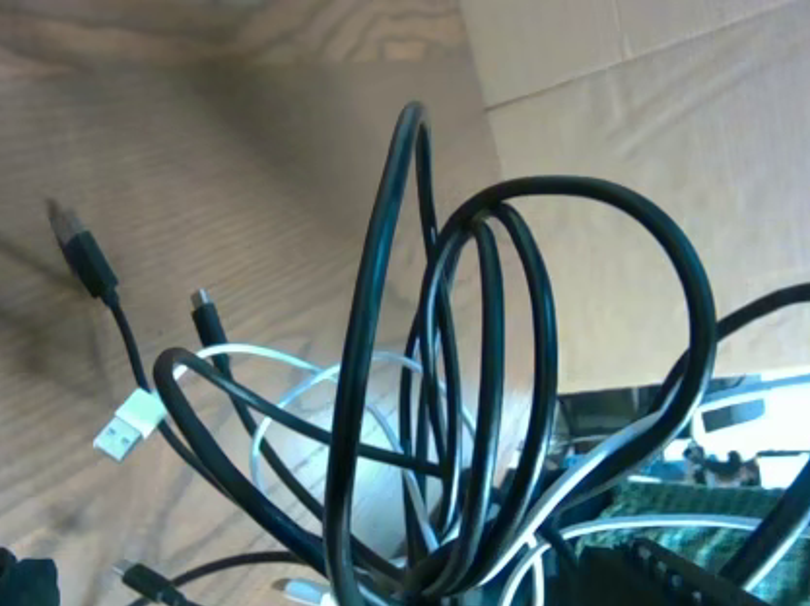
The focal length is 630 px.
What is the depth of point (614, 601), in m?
0.088
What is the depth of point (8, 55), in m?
0.269
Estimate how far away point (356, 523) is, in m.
0.448
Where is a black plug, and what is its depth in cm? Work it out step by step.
Pixel: (80, 249)
Edges: (52, 201), (112, 305)
Apparent size = sqrt((112 - 52)**2 + (305 - 201)**2) = 120 px
True size ~ 5.3 cm
Depth = focal length * true size / apparent size = 630 * 5.3 / 120 = 27.8 cm
